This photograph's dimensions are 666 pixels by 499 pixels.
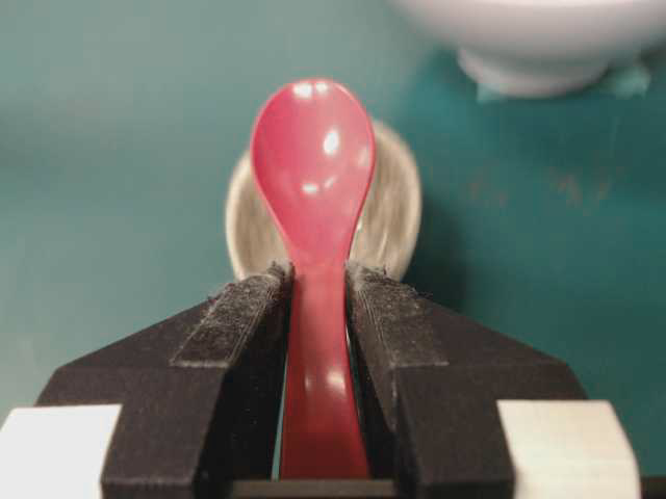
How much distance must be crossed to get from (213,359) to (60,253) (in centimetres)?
18.2

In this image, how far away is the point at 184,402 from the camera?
84mm

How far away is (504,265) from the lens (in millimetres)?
230

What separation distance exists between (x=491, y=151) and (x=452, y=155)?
0.050 feet

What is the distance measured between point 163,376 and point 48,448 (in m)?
0.017

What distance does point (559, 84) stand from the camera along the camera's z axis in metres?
0.266

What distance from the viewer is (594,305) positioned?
0.217 m

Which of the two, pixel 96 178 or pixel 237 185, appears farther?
pixel 96 178

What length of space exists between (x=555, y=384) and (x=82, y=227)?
0.722ft

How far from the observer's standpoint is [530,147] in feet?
0.855

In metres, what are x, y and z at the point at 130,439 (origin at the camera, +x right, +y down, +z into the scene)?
(-0.023, 0.021, 0.078)

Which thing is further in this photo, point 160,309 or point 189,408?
point 160,309

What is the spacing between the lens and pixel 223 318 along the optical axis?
0.378 ft

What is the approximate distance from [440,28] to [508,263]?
0.083m

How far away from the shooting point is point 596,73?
0.877 ft

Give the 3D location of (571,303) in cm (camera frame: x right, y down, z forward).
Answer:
(7.9, 1.4, 21.8)

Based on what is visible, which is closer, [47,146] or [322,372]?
[322,372]

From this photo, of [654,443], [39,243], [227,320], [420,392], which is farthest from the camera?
[39,243]

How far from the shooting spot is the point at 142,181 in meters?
0.273

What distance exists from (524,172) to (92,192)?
0.559 ft

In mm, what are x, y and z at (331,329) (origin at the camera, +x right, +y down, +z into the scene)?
(1, 14, 131)

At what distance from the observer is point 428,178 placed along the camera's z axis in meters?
0.257

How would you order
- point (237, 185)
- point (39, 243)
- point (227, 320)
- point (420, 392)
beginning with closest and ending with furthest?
point (420, 392), point (227, 320), point (237, 185), point (39, 243)
